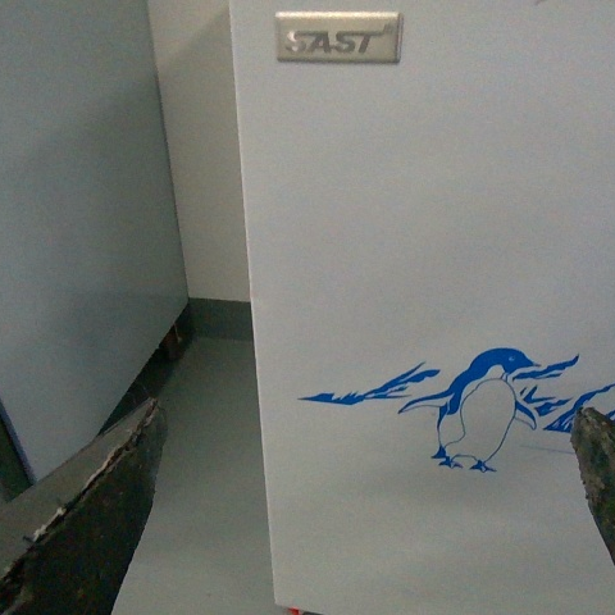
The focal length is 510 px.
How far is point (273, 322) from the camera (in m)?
0.394
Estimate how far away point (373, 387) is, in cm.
40.7
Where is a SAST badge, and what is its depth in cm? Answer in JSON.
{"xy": [337, 37], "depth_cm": 28.1}
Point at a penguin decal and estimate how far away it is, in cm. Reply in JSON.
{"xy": [483, 410], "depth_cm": 40.0}
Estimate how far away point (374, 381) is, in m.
0.403
